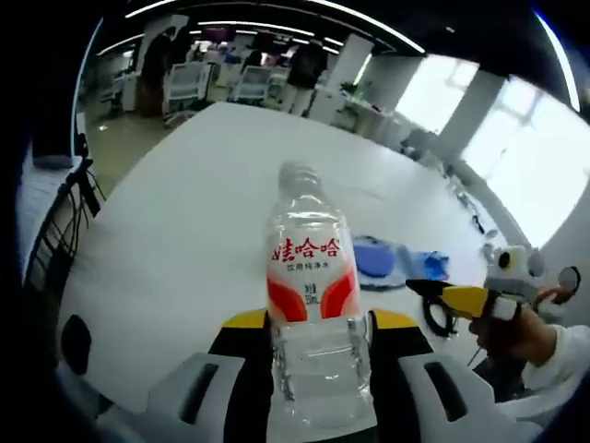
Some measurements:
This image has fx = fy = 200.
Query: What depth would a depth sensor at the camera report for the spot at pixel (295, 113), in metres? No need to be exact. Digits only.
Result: 2.5
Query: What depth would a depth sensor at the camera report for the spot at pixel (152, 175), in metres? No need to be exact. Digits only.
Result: 0.3
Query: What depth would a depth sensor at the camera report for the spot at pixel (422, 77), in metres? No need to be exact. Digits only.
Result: 2.7
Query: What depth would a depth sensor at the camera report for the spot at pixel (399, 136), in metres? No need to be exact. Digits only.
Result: 2.9
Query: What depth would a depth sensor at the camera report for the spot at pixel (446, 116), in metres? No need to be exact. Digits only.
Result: 2.3
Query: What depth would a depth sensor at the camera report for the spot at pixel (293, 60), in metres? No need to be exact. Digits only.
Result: 1.8
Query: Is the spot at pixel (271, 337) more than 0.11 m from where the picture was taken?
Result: no
